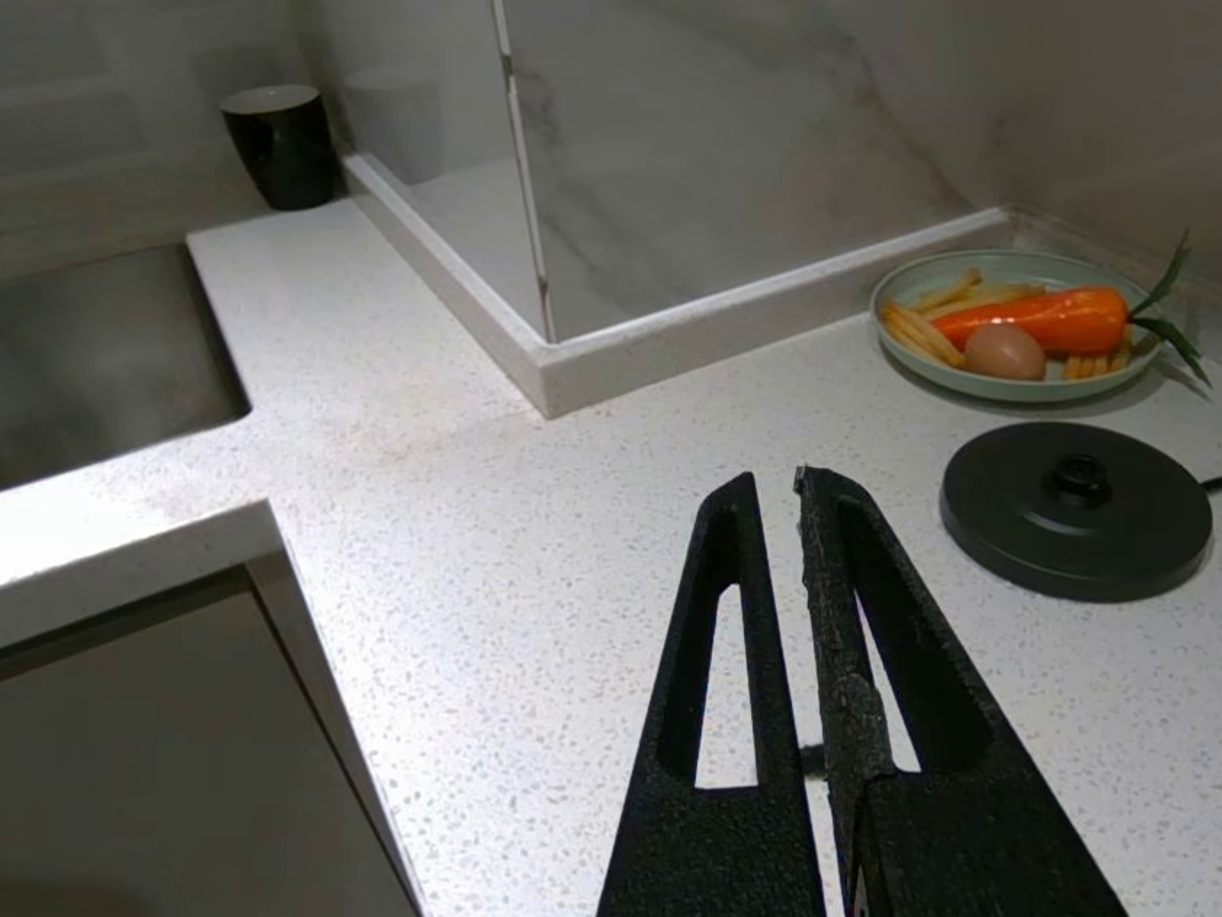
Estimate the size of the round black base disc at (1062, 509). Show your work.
Physical size ≈ 13.2 cm
Edge pixels: (942, 489), (1211, 534)
Apparent size = √((1211 − 942)² + (534 − 489)²) = 273 px
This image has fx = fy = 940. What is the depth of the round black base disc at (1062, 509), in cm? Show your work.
Distance from the camera = focal length × physical size ÷ apparent size = 940 × 13.2 ÷ 273 = 45.5 cm
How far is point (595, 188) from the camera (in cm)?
53.5
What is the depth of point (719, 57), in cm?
53.3
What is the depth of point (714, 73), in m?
0.54
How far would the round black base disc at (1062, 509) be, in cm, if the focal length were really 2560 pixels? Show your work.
Distance from the camera = focal length × physical size ÷ apparent size = 2560 × 13.2 ÷ 273 = 123.8 cm
